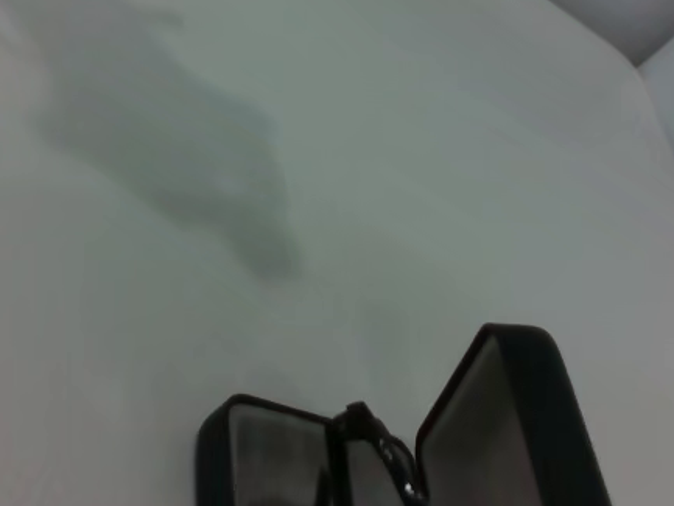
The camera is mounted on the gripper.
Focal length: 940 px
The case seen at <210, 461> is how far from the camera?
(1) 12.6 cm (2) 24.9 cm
2
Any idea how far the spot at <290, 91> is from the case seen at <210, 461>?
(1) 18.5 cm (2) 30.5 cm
1
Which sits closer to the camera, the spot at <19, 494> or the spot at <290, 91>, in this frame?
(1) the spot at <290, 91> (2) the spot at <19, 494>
2
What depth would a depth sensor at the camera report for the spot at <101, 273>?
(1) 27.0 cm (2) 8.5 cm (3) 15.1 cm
1
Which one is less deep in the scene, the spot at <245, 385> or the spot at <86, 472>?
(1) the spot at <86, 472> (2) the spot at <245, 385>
1
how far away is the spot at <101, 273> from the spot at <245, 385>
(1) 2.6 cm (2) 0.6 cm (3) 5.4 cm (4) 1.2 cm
3
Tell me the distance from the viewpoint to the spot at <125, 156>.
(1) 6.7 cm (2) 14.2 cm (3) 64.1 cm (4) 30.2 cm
4
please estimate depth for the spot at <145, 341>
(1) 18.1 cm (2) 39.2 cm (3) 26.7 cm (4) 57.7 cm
3
